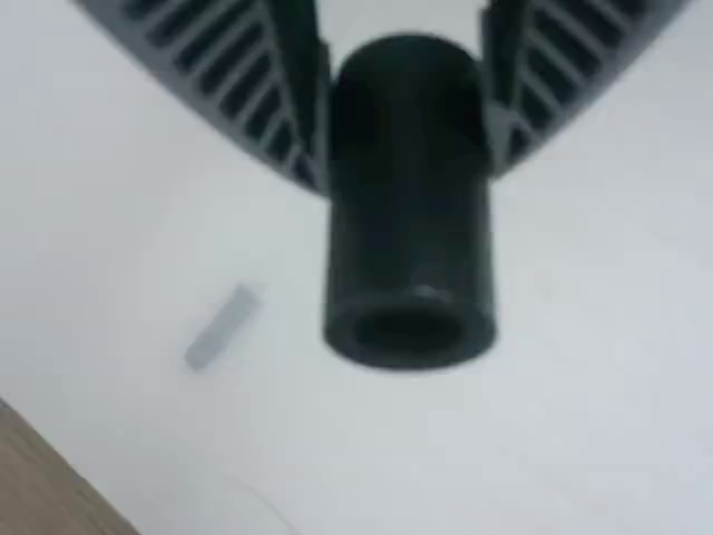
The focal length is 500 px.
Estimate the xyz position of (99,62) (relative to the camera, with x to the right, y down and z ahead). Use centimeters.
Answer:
(-11.6, -9.1, 23.6)

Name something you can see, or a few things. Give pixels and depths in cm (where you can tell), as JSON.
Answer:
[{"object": "wooden table", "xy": [33, 480], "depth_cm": 25.6}, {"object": "black sleeve", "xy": [409, 269]}, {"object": "small grey scrap", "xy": [220, 326], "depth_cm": 25.7}]

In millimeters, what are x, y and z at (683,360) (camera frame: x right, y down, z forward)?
(189, 57, 287)

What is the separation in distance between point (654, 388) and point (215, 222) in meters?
0.26

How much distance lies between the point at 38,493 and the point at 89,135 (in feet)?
0.60

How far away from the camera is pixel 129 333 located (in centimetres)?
25.2

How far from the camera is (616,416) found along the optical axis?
0.29m

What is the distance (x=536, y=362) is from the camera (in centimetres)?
27.9

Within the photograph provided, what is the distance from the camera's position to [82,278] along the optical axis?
0.25m

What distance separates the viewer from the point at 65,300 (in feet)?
0.81

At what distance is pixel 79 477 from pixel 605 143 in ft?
1.06

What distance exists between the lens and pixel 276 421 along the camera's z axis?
0.27 m

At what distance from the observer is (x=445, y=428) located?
0.913 feet

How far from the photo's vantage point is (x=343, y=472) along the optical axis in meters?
0.27

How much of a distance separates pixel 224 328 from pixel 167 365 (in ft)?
0.11
